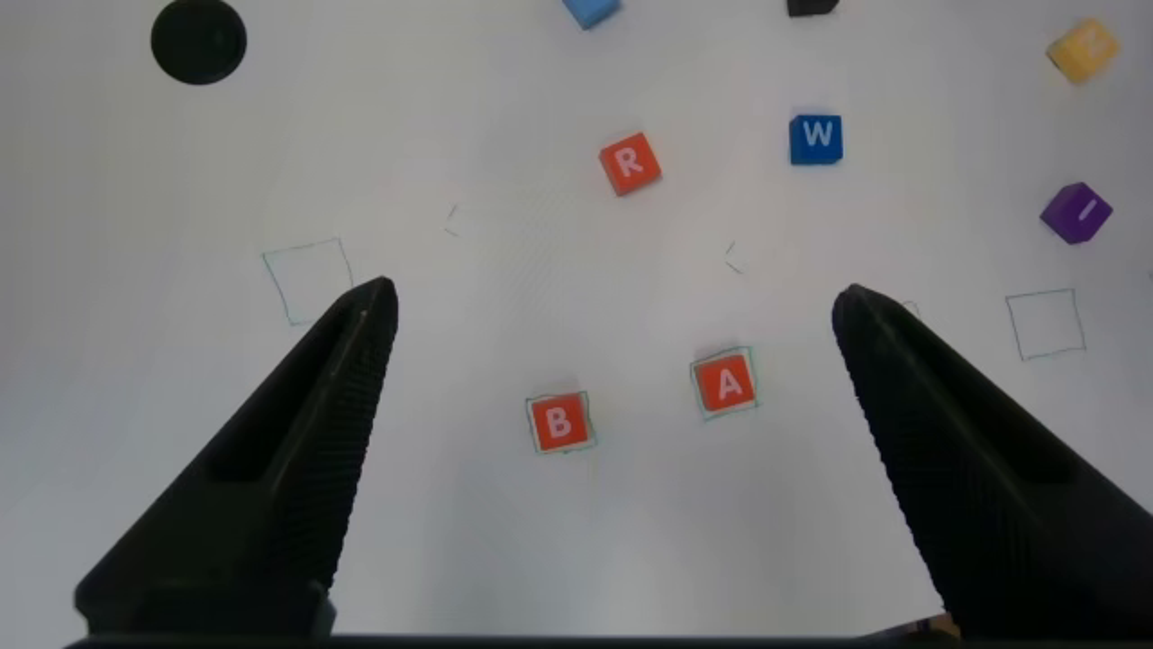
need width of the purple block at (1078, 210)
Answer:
1.4 inches
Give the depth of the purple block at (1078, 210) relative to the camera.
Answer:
15.4 inches
